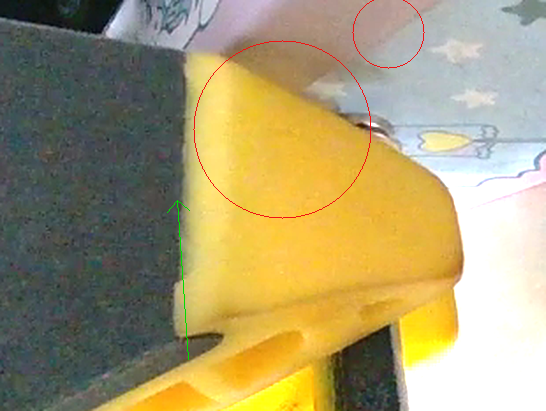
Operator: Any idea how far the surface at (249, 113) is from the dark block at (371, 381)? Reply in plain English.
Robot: My estimate is 3.7 cm.
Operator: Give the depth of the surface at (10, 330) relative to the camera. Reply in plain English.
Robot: Roughly 6.8 cm.
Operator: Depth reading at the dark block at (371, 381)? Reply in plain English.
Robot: 8.7 cm, roughly.
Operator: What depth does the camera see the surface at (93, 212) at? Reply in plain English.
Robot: Maybe 7.3 cm.
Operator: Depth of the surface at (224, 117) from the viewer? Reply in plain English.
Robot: Depth: 7.8 cm.
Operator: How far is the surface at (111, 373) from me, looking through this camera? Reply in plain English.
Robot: Depth: 6.5 cm.
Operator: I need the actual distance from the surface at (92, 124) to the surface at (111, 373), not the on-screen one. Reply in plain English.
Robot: About 2.7 cm, straight-line.
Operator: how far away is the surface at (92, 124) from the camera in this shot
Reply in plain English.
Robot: Approximately 7.7 cm.
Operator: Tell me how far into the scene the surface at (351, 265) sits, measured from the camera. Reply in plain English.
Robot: It's 7.8 cm away.
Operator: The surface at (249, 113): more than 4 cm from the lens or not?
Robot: Yes
